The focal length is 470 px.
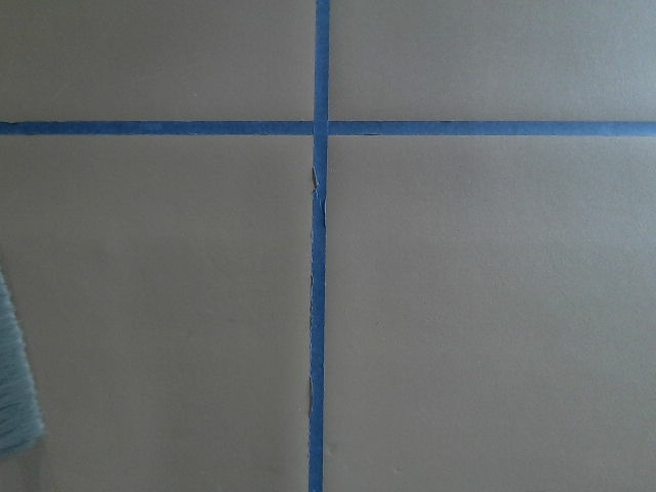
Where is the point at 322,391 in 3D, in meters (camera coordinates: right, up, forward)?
(-0.005, -0.103, 0.335)

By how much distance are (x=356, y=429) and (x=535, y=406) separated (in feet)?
0.41

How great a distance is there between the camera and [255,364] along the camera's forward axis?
337mm

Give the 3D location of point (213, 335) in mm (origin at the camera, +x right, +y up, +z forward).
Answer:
(-82, -65, 338)

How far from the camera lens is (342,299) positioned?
0.34 meters

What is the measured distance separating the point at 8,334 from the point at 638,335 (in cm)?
44.5

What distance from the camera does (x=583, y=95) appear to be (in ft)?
1.08

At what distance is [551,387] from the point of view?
329 mm

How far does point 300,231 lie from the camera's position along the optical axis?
13.26 inches

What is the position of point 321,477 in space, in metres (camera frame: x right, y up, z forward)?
(-0.006, -0.164, 0.334)

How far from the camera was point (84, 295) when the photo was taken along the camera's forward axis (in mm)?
342

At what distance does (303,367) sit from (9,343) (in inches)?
8.36

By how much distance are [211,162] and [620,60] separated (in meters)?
0.30

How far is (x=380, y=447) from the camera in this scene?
332 mm

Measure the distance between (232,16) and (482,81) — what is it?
184 millimetres

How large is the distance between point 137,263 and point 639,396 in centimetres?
36.4

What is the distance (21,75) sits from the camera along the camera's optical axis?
345 millimetres

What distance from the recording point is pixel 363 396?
1.094 ft
